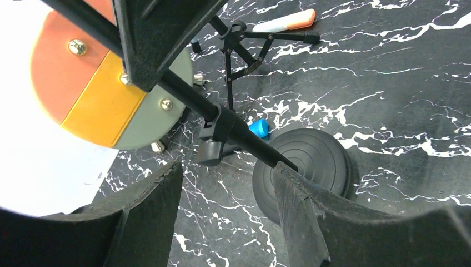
Is the gripper pointing at the small black tripod at (233,47) tightly enough, meaning within 3 centimetres? -> no
How much more must the gripper move forward for its fingers to be level with the small black tripod at (233,47) in centimeters? Just the number. -> 23.0
